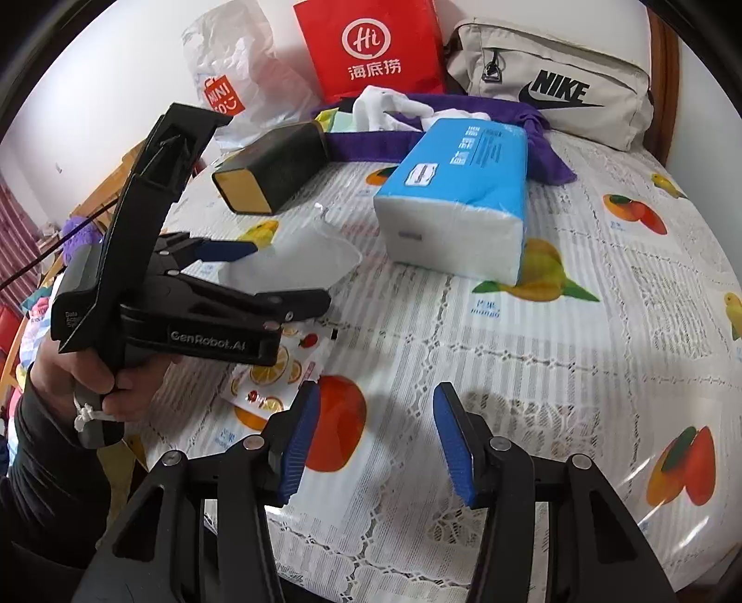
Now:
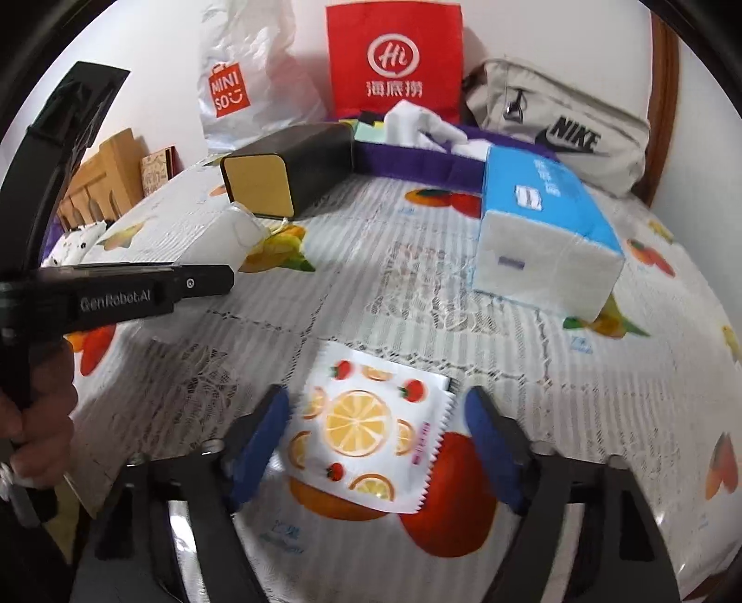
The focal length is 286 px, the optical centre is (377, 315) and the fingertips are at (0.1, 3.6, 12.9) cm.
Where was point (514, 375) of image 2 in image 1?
[402, 334]
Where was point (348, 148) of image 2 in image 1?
[319, 142]
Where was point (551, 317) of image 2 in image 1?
[463, 282]
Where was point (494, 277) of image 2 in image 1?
[402, 249]
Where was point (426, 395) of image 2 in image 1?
[317, 343]
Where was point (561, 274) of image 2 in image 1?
[458, 241]
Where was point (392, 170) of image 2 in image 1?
[361, 154]
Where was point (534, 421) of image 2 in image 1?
[414, 375]
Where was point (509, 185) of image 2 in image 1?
[413, 164]
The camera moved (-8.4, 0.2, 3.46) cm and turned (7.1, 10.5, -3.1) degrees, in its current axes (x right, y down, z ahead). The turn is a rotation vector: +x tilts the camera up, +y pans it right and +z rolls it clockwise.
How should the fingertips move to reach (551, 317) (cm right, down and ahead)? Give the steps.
In image 1: (463, 282)
Lens distortion: too large to triangulate
Estimated depth: about 15.1 cm
Right of the camera: about 10.6 cm
Down from the camera: about 0.2 cm
From the fingertips = (right, down, depth) - fingertips = (10.6, 0.2, 15.1) - (0.1, 3.6, 12.9) = (10.5, -3.4, 2.2) cm
Between the fingers? no
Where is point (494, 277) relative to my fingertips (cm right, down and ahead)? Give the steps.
In image 1: (402, 249)
Lens distortion: small
Without the rotation = (402, 249) rotated by (-7.1, -10.5, 3.1) degrees = (352, 286)
Parallax in x = 352 - 494 = -142 px
Pixels from centre = 352 - 377 = -25 px
Depth = (focal length * move right - pixels from centre * move ahead) / parallax = (286 * (-8.4) - (-25) * 3.46) / (-142) = (-2402.4 - (-86.5)) / (-142) = -2315.9 / (-142) = 16.3 cm
Right of the camera: about 7.1 cm
Down from the camera: about -2.3 cm
From the fingertips = (right, down, depth) - fingertips = (7.1, -2.3, 16.3) - (0.1, 3.6, 12.9) = (7.0, -5.9, 3.4) cm
Between the fingers? no
